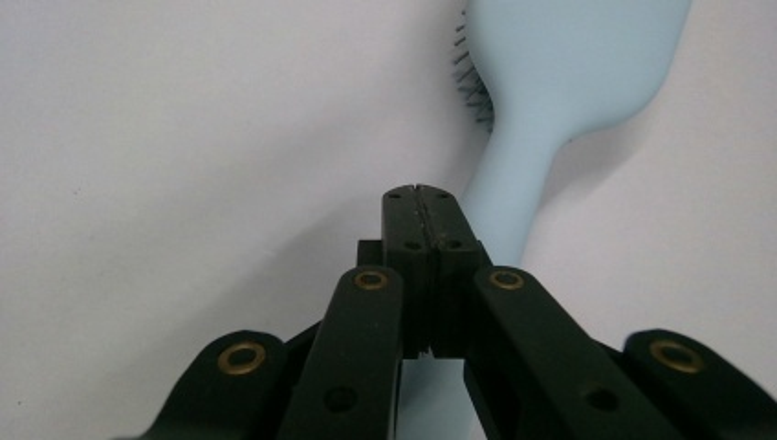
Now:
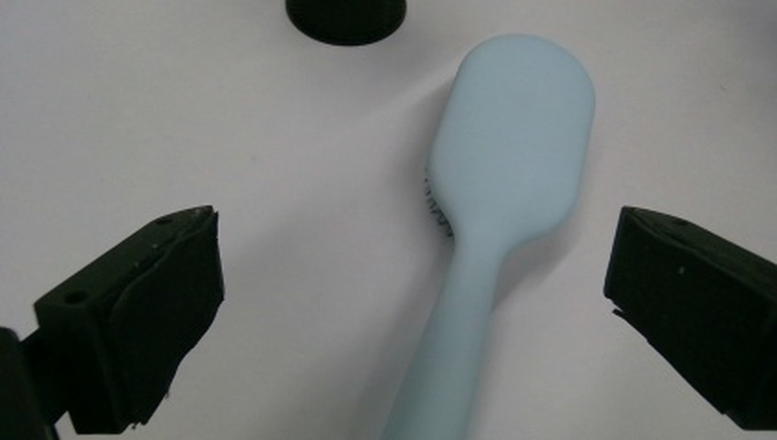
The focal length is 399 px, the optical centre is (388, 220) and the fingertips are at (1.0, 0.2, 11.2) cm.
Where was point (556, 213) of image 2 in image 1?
[632, 100]
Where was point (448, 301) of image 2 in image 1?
[481, 195]
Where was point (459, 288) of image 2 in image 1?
[499, 177]
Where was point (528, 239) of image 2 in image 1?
[594, 127]
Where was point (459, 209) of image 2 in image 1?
[508, 85]
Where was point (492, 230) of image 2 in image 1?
[548, 113]
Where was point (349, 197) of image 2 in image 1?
[351, 58]
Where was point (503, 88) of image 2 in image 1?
out of view
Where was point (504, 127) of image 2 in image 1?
out of view
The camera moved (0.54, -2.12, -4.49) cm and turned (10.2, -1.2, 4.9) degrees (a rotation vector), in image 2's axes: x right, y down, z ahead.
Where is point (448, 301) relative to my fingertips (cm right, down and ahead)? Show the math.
Match in image 1: (481, 195)
Lens distortion: small
Without the rotation = (481, 195) rotated by (-10.2, 1.2, -4.9) degrees = (491, 258)
Parallax in x = 491 - 448 = 43 px
Pixels from centre = 491 - 388 = 103 px
Depth = (focal length · move right - pixels from centre · move ahead) / parallax = (399 · 0.54 - 103 · (-4.49)) / 43 = (215.46 - (-462.47)) / 43 = 677.93 / 43 = 15.8 cm
Right of the camera = (x - centre x) · depth / focal length = (448 - 388) · 15.8 / 399 = 2.4 cm
Down from the camera = (y - centre y) · depth / focal length = (301 - 220) · 15.8 / 399 = 3.2 cm
From the fingertips = (right, down, depth) - fingertips = (2.4, 3.2, 15.8) - (1.0, 0.2, 11.2) = (1.4, 3.0, 4.6) cm
Between the fingers? no
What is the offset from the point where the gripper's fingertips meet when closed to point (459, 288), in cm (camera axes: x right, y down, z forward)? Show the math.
Match in image 1: (499, 177)
Lens distortion: small
Without the rotation = (499, 177) rotated by (-10.2, 1.2, -4.9) degrees = (506, 238)
Parallax in y = 238 - 288 = -50 px
Pixels from centre = 238 - 220 = 18 px
Depth = (focal length · move down - pixels from centre · move ahead) / parallax = (399 · (-2.12) - 18 · (-4.49)) / (-50) = (-845.88 - (-80.82)) / (-50) = -765.06 / (-50) = 15.3 cm
Right of the camera = (x - centre x) · depth / focal length = (459 - 388) · 15.3 / 399 = 2.7 cm
Down from the camera = (y - centre y) · depth / focal length = (288 - 220) · 15.3 / 399 = 2.6 cm
From the fingertips = (right, down, depth) - fingertips = (2.7, 2.6, 15.3) - (1.0, 0.2, 11.2) = (1.7, 2.4, 4.1) cm
Between the fingers? no
